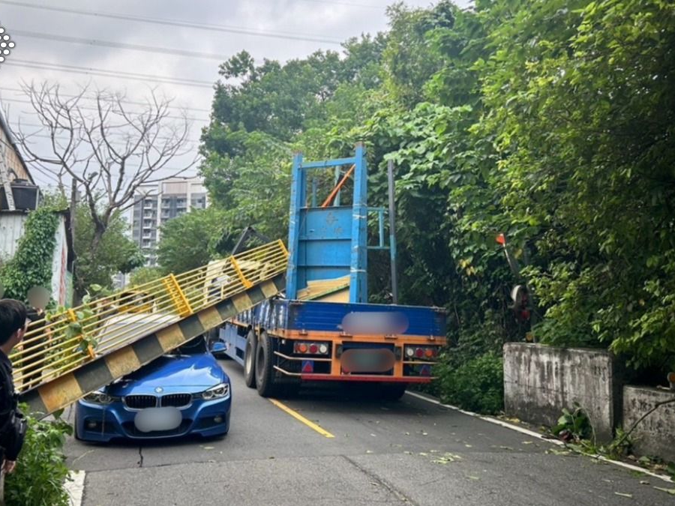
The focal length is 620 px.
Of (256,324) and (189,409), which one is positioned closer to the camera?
(189,409)

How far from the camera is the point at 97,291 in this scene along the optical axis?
26.1 ft

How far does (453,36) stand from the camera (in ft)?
42.3

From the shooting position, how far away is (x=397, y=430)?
26.0 ft

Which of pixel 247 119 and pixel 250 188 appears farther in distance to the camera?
pixel 247 119

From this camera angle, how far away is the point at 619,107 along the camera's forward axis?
5.56m

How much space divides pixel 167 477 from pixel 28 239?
10.6 metres

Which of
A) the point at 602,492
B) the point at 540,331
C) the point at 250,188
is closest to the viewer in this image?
the point at 602,492

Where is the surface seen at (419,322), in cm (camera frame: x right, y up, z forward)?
(122, -104, 938)

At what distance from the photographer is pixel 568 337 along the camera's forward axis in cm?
836

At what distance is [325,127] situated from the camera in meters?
22.9

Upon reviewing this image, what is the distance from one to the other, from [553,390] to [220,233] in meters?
15.9

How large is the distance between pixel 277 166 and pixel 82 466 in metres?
15.1

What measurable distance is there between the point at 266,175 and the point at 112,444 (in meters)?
14.1

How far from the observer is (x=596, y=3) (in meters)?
5.47

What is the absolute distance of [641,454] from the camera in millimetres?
6877

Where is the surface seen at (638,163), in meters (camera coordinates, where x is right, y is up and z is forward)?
(2.65, 0.79, 5.64)

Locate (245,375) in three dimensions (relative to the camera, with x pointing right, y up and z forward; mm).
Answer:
(-1725, -2306, 11635)

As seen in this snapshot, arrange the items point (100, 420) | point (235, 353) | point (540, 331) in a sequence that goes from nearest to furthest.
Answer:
point (100, 420) < point (540, 331) < point (235, 353)

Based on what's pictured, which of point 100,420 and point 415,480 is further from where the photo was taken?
point 100,420

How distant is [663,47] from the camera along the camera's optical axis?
5.11 metres

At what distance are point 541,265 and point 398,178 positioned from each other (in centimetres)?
384

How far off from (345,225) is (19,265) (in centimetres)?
828
